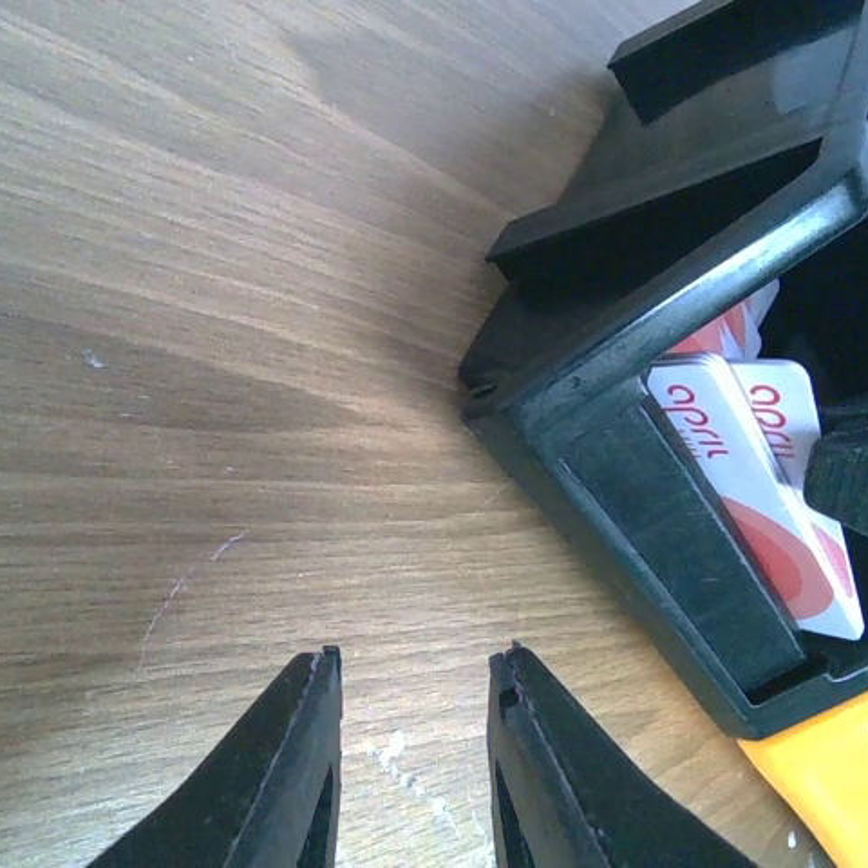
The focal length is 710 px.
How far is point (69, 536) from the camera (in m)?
0.098
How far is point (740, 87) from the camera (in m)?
0.155
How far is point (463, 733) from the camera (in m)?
0.146
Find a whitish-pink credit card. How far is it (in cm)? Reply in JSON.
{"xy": [698, 396], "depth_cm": 12.0}
